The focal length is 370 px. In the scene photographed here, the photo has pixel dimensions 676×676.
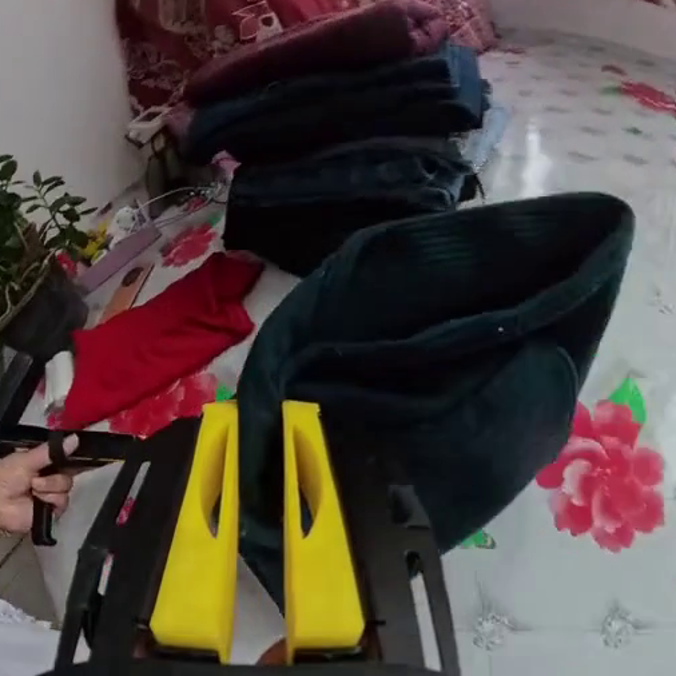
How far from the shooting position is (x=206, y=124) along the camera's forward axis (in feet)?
1.87

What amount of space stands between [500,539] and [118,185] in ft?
5.26

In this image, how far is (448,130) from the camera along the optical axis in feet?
1.63

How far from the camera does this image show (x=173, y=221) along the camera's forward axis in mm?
1061

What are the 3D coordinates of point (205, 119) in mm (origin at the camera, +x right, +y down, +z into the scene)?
(-200, -382, 566)

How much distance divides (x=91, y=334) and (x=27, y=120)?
929mm

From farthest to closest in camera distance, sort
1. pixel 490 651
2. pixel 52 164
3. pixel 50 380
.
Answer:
pixel 52 164, pixel 50 380, pixel 490 651

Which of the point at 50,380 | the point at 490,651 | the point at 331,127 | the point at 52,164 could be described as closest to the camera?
the point at 490,651

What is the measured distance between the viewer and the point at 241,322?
24.87 inches

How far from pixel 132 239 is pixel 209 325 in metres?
0.57

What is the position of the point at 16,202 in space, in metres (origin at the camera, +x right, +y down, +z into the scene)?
(-0.785, -0.404, 0.706)

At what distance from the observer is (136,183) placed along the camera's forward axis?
4.166 ft

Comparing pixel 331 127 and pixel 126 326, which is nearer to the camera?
pixel 331 127

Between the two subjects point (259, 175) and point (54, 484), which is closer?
point (54, 484)

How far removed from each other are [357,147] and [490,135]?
0.24 m

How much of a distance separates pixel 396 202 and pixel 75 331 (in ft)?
2.49

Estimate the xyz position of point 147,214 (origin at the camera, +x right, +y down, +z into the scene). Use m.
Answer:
(-0.570, -0.413, 1.055)

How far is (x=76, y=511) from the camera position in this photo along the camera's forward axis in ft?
1.60

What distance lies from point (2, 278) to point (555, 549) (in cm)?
111.8

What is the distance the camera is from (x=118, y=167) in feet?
4.07

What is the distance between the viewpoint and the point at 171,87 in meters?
1.18

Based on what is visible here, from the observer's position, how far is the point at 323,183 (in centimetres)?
59.9

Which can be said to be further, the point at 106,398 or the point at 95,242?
the point at 95,242
